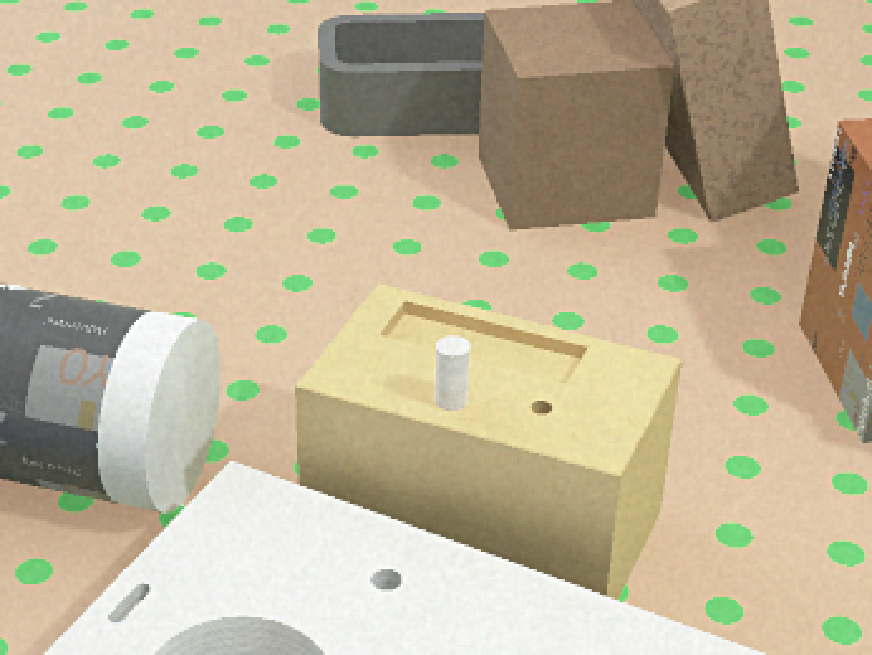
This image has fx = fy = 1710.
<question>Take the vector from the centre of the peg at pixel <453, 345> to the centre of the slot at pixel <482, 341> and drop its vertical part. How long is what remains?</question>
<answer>1.2 inches</answer>
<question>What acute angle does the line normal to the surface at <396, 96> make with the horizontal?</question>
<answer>0 degrees</answer>
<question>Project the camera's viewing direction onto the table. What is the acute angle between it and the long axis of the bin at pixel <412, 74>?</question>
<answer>85 degrees</answer>
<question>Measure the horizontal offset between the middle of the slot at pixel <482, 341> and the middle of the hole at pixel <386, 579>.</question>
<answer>3.0 inches</answer>
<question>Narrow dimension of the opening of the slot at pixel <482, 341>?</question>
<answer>0.8 inches</answer>
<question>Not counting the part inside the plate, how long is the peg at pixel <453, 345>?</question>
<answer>0.7 inches</answer>
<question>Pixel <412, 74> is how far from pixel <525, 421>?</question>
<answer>10.7 inches</answer>
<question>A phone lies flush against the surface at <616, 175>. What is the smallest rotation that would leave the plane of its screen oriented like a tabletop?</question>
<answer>90 degrees</answer>
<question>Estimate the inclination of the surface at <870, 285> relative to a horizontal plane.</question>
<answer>90 degrees</answer>
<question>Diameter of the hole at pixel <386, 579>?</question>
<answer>0.3 inches</answer>
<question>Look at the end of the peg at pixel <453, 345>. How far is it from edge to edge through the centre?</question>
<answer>0.4 inches</answer>
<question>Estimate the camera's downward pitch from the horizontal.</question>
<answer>35 degrees</answer>
